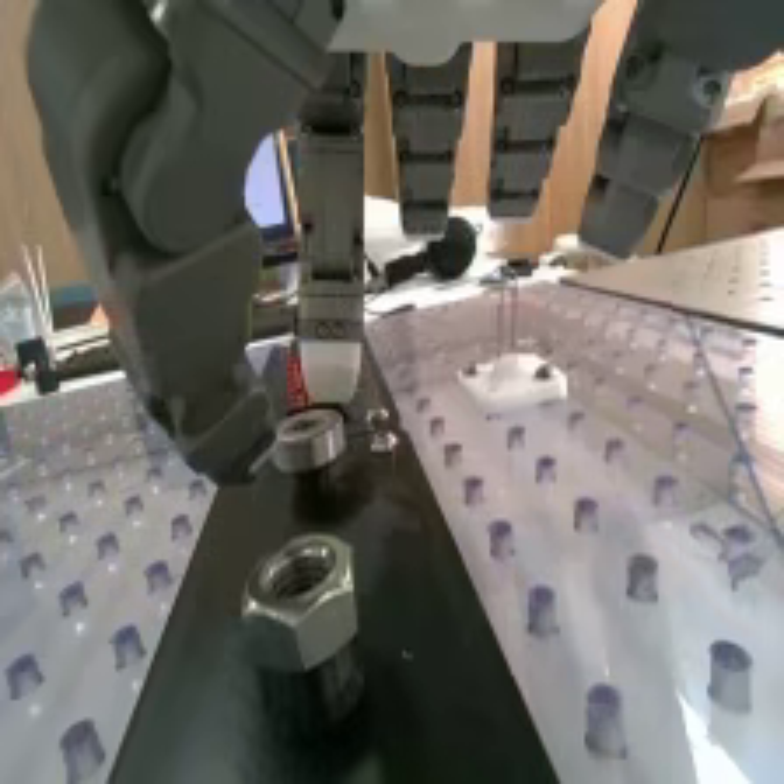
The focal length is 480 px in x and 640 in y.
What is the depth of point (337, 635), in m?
0.079
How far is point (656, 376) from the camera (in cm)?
20.3
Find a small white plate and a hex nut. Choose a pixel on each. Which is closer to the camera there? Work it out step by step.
Small white plate: pixel (502, 383), depth ≈ 20.5 cm
Hex nut: pixel (302, 631), depth ≈ 7.5 cm
Compare the depths: 7.5 < 20.5
Answer: hex nut
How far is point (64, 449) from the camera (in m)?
0.259
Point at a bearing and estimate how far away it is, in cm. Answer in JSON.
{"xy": [313, 442], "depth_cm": 14.1}
